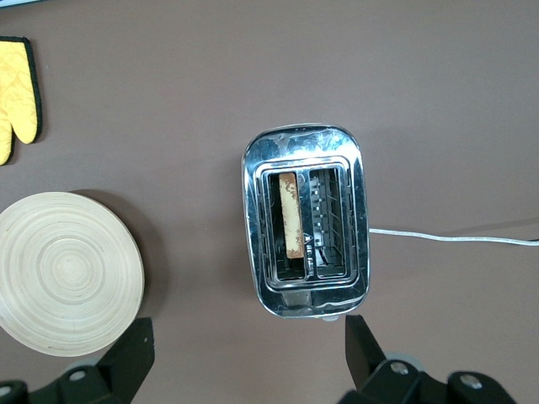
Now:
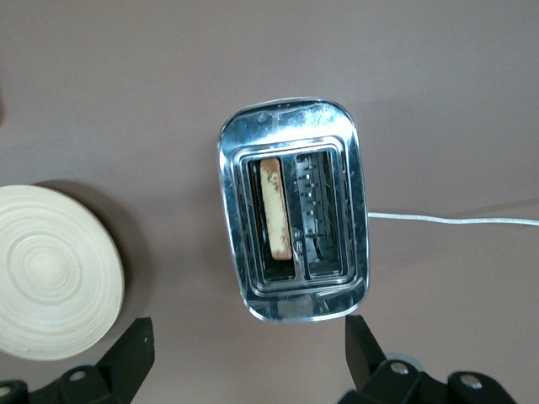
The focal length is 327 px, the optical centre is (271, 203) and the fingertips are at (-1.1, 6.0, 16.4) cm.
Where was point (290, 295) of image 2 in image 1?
[300, 292]
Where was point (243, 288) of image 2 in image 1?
[259, 285]
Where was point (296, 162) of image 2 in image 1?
[309, 177]
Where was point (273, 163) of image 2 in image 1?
[290, 176]
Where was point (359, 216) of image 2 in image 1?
[361, 225]
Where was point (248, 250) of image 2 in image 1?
[265, 252]
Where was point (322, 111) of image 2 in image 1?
[332, 135]
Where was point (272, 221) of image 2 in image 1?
[288, 223]
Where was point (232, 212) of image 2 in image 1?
[253, 218]
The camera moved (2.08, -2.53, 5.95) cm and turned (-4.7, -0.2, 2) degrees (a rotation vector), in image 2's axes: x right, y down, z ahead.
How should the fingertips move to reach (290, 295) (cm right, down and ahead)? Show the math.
In image 1: (300, 292)
Lens distortion: small
Corrected for the turn = (300, 292) rotated by (4.7, 0.2, -2) degrees = (303, 263)
Disparity in y = 263 - 295 = -32 px
Pixels from centre = 263 - 203 = 60 px
Depth = (focal length × move down - pixels from centre × move ahead) / disparity = (327 × (-2.53) - 60 × 5.95) / (-32) = (-827.31 - 357) / (-32) = -1184.31 / (-32) = 37.0 cm
Right of the camera = (x - centre x) × depth / focal length = (290 - 271) × 37.0 / 327 = 2.1 cm
Down from the camera = (y - centre y) × depth / focal length = (295 - 203) × 37.0 / 327 = 10.4 cm
Offset = (right, down, depth) - fingertips = (2.1, 10.4, 37.0) - (-1.1, 6.0, 16.4) = (3.2, 4.4, 20.6) cm
Is that point where the fingertips would close? no
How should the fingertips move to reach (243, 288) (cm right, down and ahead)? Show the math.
In image 1: (259, 285)
Lens distortion: small
Corrected for the turn = (259, 285) rotated by (4.7, 0.2, -2) degrees = (263, 257)
Disparity in y = 257 - 288 = -31 px
Pixels from centre = 257 - 203 = 54 px
Depth = (focal length × move down - pixels from centre × move ahead) / disparity = (327 × (-2.53) - 54 × 5.95) / (-31) = (-827.31 - 321.3) / (-31) = -1148.61 / (-31) = 37.1 cm
Right of the camera = (x - centre x) × depth / focal length = (243 - 271) × 37.1 / 327 = -3.2 cm
Down from the camera = (y - centre y) × depth / focal length = (288 - 203) × 37.1 / 327 = 9.6 cm
Offset = (right, down, depth) - fingertips = (-3.2, 9.6, 37.1) - (-1.1, 6.0, 16.4) = (-2.1, 3.6, 20.7) cm
Is that point where the fingertips would close? no
